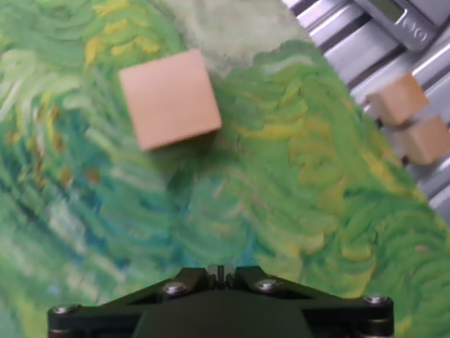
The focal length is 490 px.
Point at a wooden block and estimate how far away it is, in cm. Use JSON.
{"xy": [397, 102], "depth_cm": 38.8}
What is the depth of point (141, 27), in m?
0.400
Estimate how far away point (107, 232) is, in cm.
39.6
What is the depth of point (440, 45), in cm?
42.2
